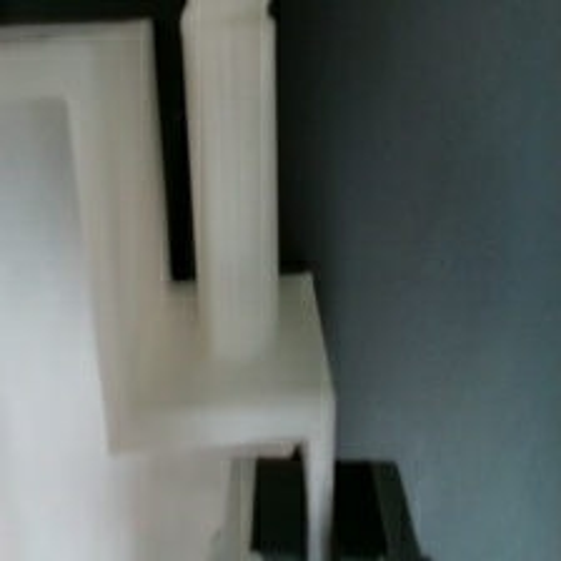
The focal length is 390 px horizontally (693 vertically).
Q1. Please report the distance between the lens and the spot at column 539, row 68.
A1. 83mm.

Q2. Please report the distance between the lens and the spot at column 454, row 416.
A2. 100mm.

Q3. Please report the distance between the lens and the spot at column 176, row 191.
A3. 77mm.

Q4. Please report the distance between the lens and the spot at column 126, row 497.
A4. 88mm.

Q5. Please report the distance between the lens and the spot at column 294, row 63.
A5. 79mm.

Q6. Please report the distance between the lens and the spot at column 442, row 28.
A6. 80mm.

